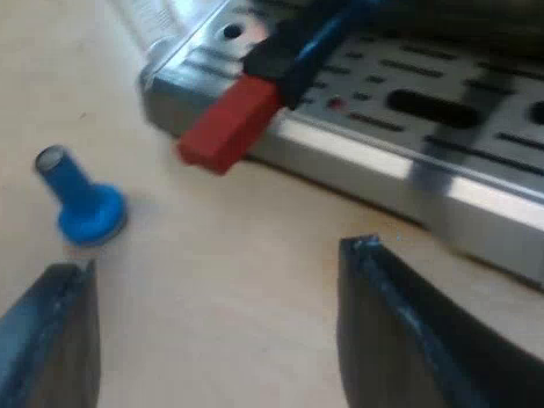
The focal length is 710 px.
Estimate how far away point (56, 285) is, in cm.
10.9
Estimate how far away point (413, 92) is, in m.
0.419
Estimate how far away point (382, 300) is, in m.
0.098
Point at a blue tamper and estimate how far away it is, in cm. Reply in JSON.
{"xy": [86, 205], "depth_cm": 48.6}
